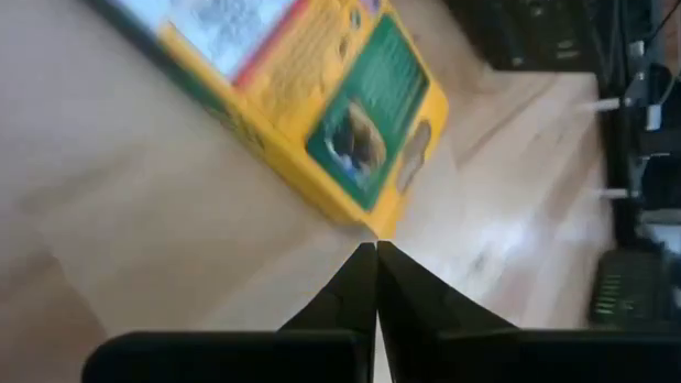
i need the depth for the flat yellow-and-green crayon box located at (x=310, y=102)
10.0 cm
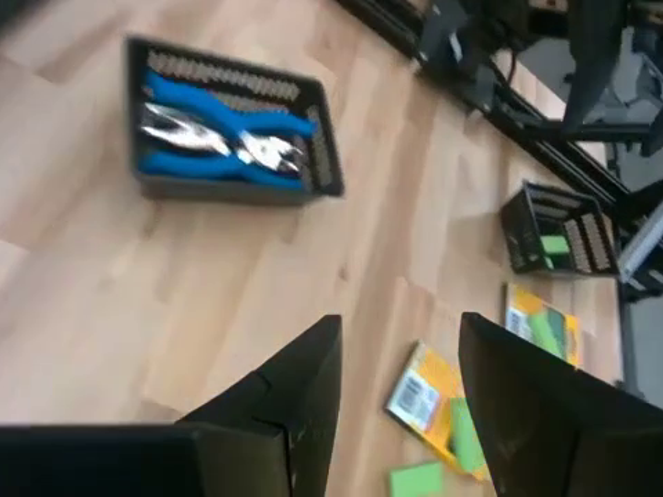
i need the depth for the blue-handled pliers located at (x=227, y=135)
34.6 cm
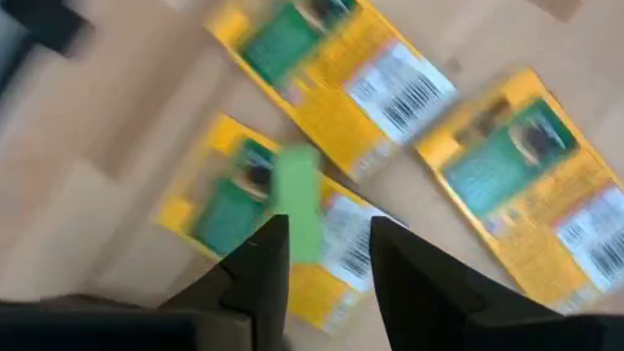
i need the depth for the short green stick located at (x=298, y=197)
20.4 cm
